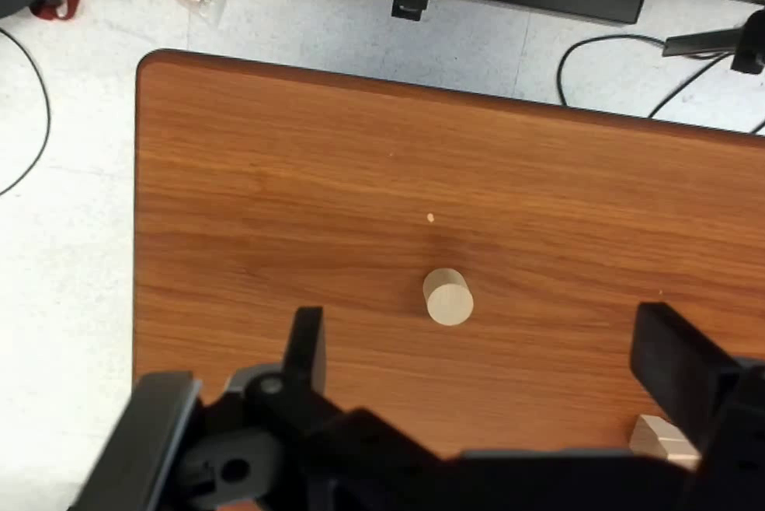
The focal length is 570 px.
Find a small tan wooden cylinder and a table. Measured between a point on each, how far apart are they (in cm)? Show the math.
Small tan wooden cylinder: pixel (450, 301), depth ≈ 35.9 cm
Table: pixel (324, 175), depth ≈ 37.4 cm
Difference across the image ≈ 11.5 cm
Depth difference = 37.4 − 35.9 = 1.5 cm
Total distance = √(difference across the image² + depth difference²) = √(11.5² + 1.5²) = 11.6 cm
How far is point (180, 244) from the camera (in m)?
0.389
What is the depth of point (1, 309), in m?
1.292
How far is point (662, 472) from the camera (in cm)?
9.3
